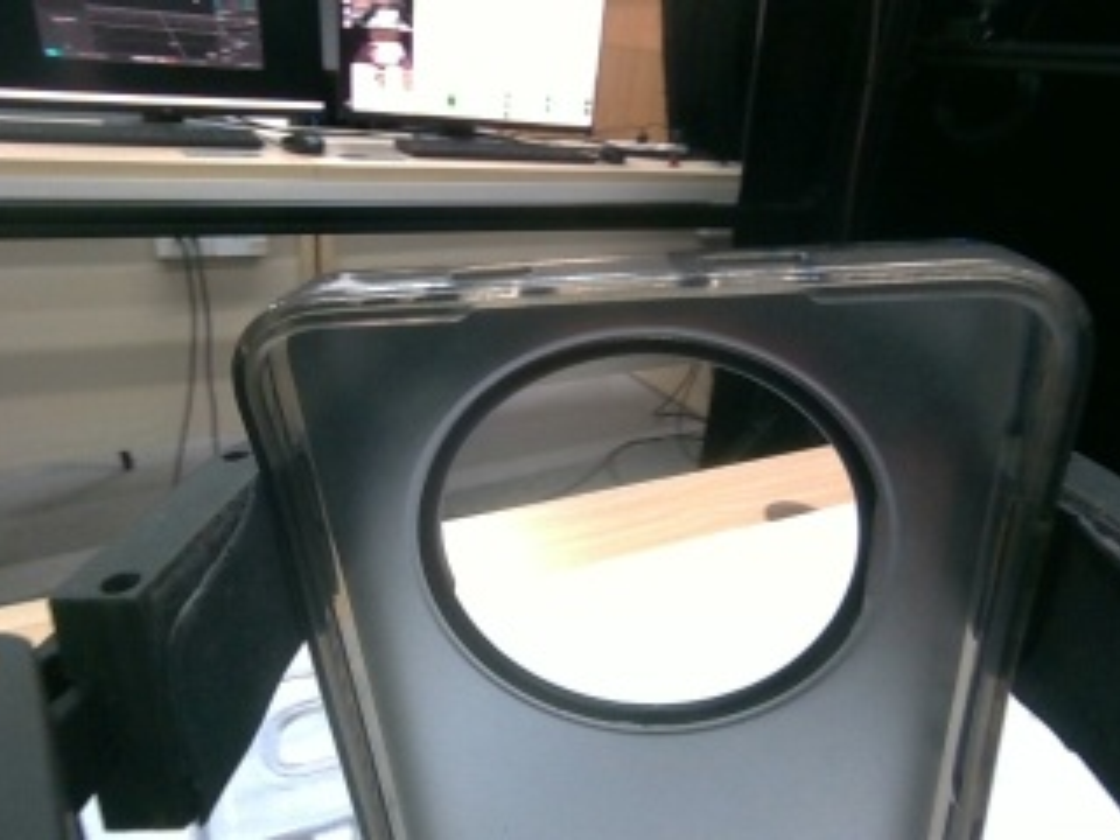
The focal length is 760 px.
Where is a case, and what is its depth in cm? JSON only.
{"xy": [911, 341], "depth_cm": 7.2}
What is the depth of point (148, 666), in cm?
6.2
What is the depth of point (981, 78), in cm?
141.4
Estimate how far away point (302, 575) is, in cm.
8.1
